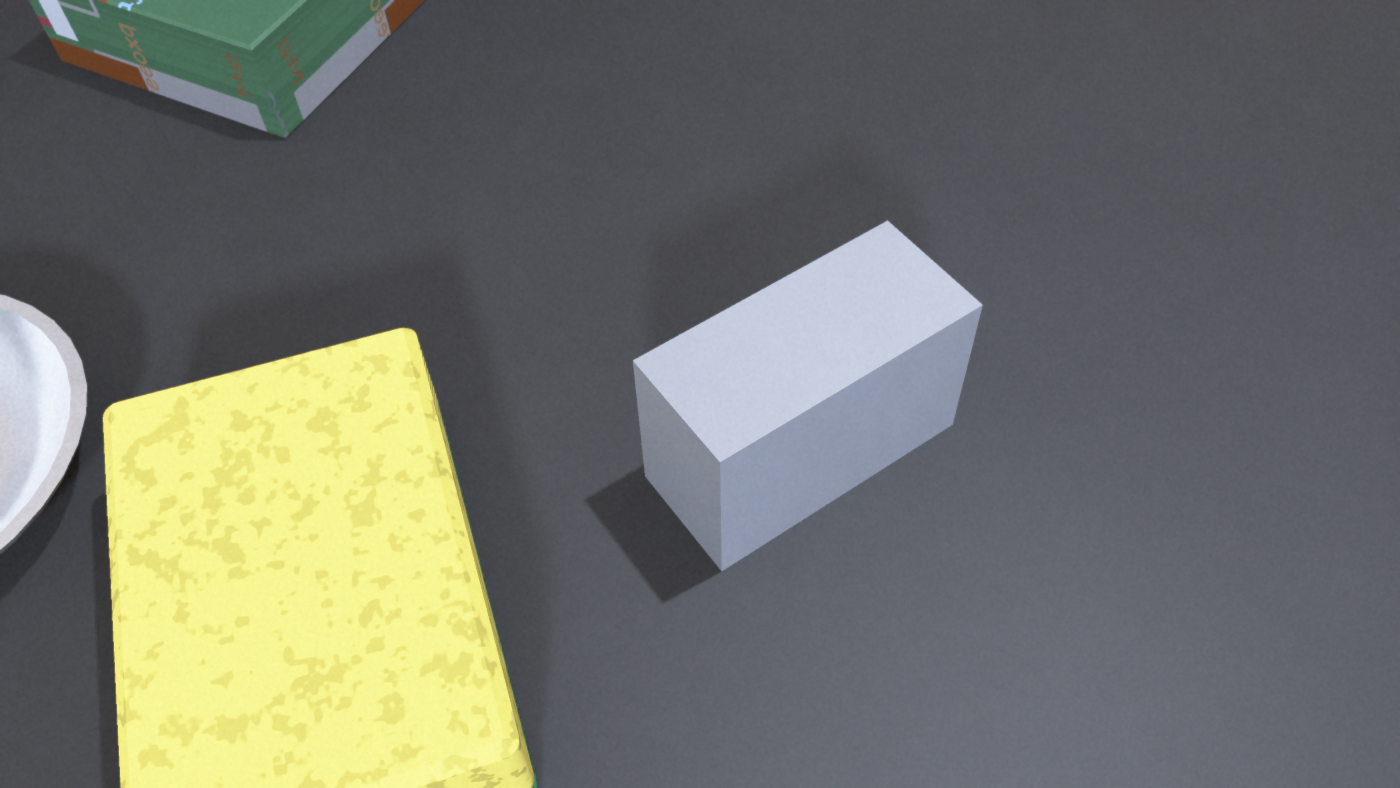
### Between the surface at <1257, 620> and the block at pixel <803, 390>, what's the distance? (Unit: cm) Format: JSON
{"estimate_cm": 9.1}

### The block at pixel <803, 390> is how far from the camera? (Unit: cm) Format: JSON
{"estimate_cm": 20.0}

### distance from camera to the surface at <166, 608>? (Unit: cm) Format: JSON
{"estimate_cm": 18.9}

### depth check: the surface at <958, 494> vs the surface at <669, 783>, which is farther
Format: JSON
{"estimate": "surface at <958, 494>"}

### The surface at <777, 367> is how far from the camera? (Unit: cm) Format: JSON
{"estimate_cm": 20.3}

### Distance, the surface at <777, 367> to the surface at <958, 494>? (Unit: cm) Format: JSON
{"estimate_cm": 5.1}

